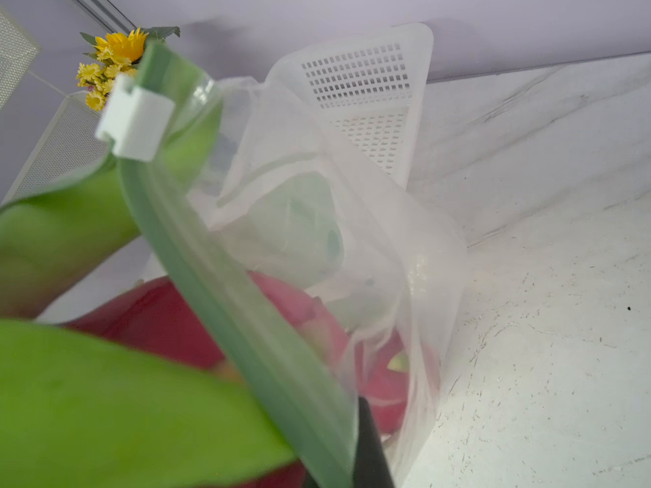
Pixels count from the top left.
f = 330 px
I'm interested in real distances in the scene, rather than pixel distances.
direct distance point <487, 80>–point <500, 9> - 8.2 centimetres
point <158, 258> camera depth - 6.9 centimetres
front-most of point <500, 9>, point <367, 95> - Point <500, 9>
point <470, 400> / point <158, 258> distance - 34.9 centimetres
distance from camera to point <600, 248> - 31.5 centimetres
